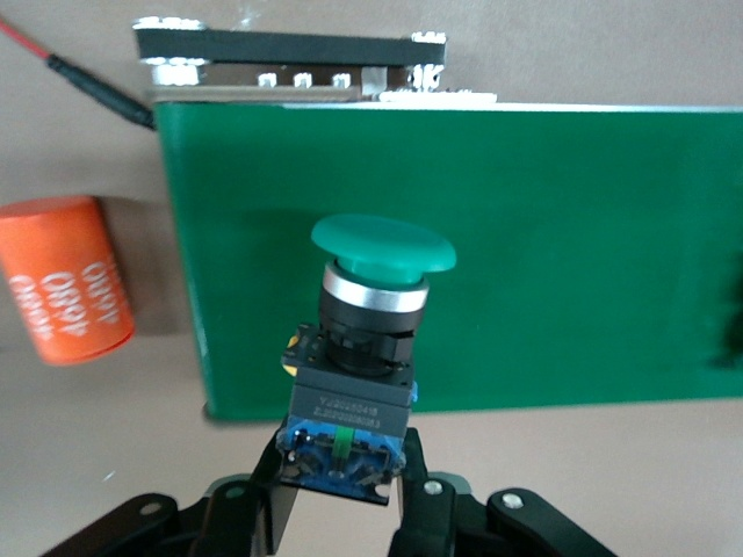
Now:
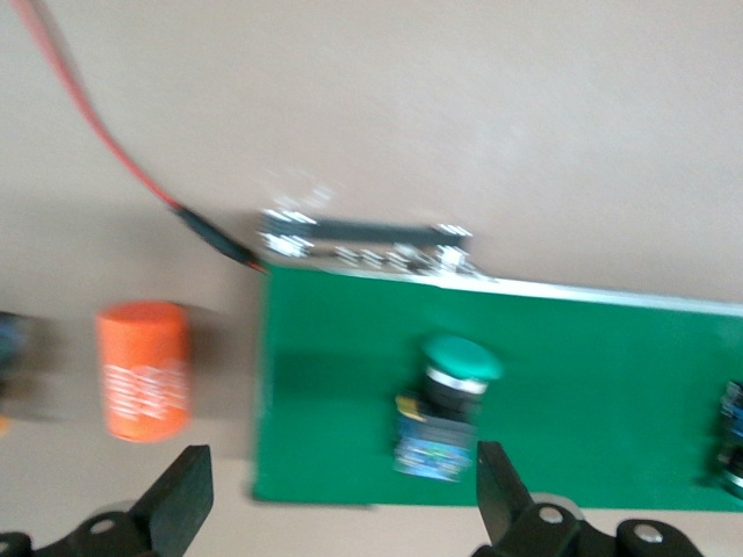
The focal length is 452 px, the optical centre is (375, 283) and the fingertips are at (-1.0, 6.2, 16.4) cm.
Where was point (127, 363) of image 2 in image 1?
[33, 273]
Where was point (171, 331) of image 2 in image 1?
[81, 228]
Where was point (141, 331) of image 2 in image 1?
[42, 232]
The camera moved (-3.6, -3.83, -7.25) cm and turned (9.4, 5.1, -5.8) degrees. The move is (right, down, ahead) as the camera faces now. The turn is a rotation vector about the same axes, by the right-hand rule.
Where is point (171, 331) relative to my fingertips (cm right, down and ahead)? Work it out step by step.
Match in image 1: (81, 228)
Lens distortion: small
Without the rotation = (81, 228) rotated by (-9.4, -5.1, 5.8) degrees = (28, 268)
Parallax in x = 28 - 171 = -143 px
Pixels from centre = 28 - 375 = -347 px
Depth = (focal length * move right - pixels from centre * move ahead) / parallax = (452 * (-3.6) - (-347) * (-7.25)) / (-143) = (-1627.2 - 2515.75) / (-143) = -4142.95 / (-143) = 29.0 cm
Right of the camera = (x - centre x) * depth / focal length = (171 - 375) * 29.0 / 452 = -13.1 cm
Down from the camera = (y - centre y) * depth / focal length = (331 - 283) * 29.0 / 452 = 3.1 cm
From the fingertips = (right, down, depth) - fingertips = (-13.1, 3.1, 29.0) - (-1.0, 6.2, 16.4) = (-12.1, -3.1, 12.6) cm
Between the fingers? no
